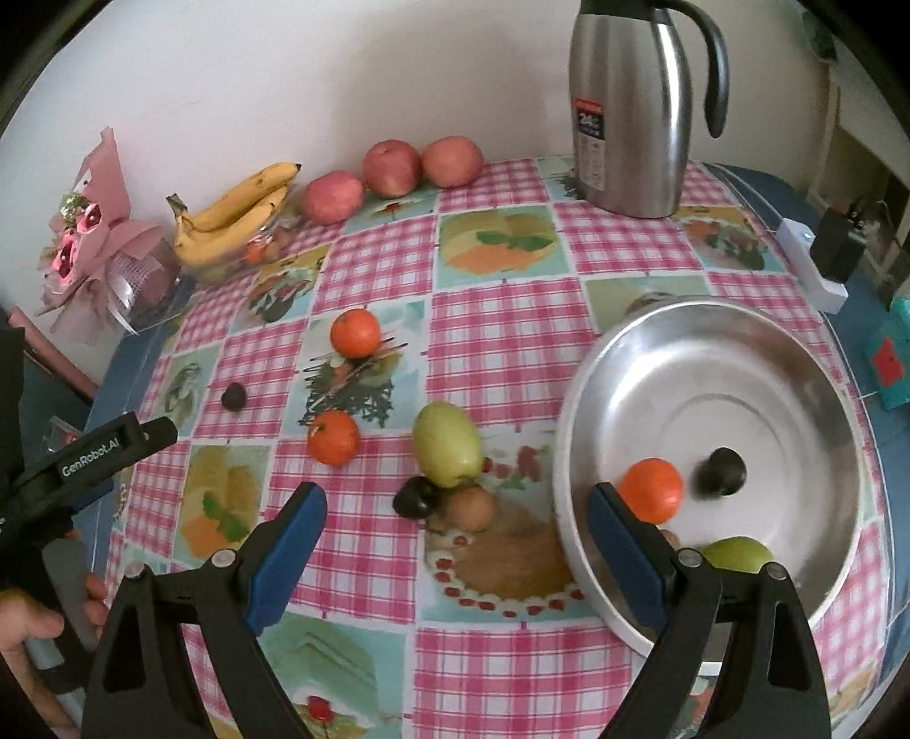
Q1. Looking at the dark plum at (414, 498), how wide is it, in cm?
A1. Approximately 2.4 centimeters.

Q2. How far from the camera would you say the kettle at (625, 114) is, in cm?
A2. Approximately 20.6 centimeters.

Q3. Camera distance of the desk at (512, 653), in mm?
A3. Approximately 150 millimeters.

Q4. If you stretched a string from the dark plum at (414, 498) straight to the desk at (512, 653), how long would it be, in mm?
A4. Approximately 107 millimeters.

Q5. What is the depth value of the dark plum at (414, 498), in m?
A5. Approximately 0.188 meters.

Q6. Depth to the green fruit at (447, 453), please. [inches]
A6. Approximately 7.2 inches.

